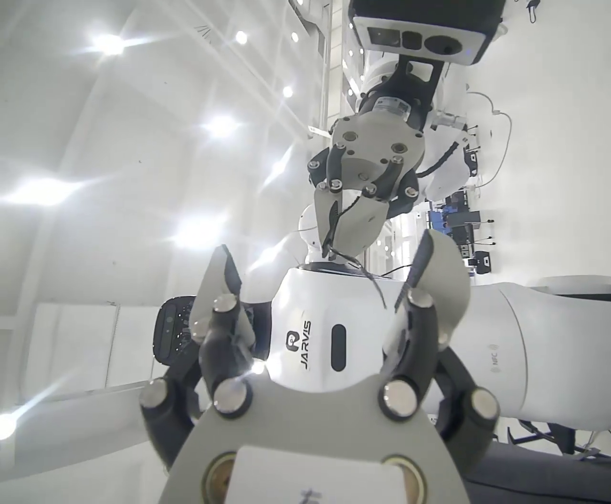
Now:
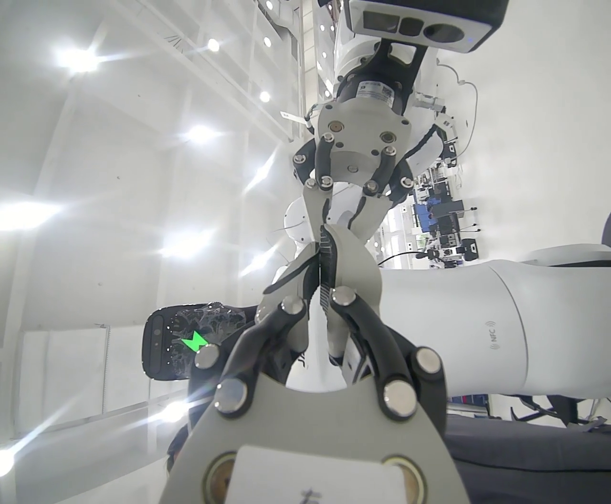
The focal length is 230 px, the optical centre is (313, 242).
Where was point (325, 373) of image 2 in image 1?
[327, 374]
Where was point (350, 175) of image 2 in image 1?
moved
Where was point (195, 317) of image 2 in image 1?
hidden
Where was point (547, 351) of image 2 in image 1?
[546, 379]
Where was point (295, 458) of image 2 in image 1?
on the gripper
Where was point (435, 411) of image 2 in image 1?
on the gripper
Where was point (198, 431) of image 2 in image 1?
on the gripper
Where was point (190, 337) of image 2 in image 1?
hidden
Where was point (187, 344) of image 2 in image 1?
hidden
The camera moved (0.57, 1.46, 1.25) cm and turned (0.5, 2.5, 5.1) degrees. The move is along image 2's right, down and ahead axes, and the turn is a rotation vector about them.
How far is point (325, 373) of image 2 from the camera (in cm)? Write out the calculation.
Match in image 1: (327, 374)
Lens distortion: small
Corrected for the turn = (327, 374) rotated by (-0.5, -2.5, -5.1) degrees = (329, 375)
Parallax in x = 329 - 325 = 4 px, too small to triangulate
Depth ≈ 34.0 cm
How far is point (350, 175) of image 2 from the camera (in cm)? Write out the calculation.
Match in image 1: it moved, so can't triangulate
Depth ≈ 17.9 cm
